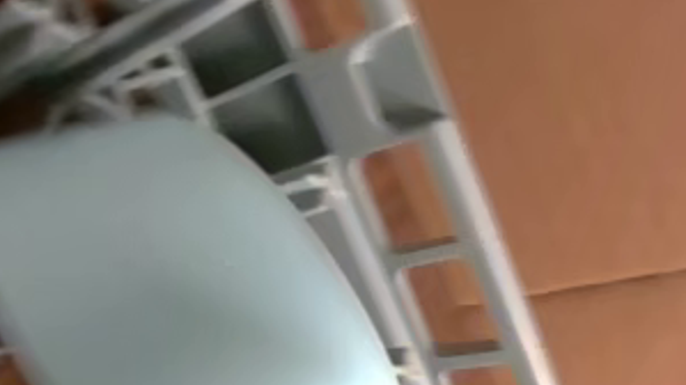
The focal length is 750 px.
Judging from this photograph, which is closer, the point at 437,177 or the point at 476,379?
the point at 437,177

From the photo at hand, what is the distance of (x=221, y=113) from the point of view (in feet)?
0.83

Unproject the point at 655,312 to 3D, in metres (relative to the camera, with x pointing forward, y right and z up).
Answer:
(0.333, 0.145, -0.056)

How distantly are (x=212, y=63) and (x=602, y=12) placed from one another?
15.5 centimetres

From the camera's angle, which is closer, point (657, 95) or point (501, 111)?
point (657, 95)

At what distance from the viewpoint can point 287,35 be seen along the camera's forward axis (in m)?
0.23

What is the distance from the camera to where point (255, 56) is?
0.24 metres

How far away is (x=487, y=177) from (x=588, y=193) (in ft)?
0.16

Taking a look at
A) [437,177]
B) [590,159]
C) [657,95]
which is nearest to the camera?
[437,177]

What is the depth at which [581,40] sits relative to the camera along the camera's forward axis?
302mm

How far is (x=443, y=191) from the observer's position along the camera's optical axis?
0.744 ft

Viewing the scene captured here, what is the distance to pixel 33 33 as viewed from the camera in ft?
0.55

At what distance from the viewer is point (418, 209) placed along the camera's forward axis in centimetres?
24.1

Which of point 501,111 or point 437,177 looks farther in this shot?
point 501,111

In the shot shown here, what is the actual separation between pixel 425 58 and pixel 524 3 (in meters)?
0.11

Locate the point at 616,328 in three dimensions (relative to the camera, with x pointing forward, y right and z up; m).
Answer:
(0.346, 0.132, -0.066)

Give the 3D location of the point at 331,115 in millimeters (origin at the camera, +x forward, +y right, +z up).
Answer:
(232, -3, 23)

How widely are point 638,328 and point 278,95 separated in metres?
0.21

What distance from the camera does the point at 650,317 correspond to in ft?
1.10

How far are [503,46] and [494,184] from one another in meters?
0.07

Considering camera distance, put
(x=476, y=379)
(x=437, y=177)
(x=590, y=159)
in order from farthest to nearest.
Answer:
1. (x=590, y=159)
2. (x=476, y=379)
3. (x=437, y=177)

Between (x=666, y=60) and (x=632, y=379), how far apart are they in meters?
0.16

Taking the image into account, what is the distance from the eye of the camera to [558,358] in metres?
0.37
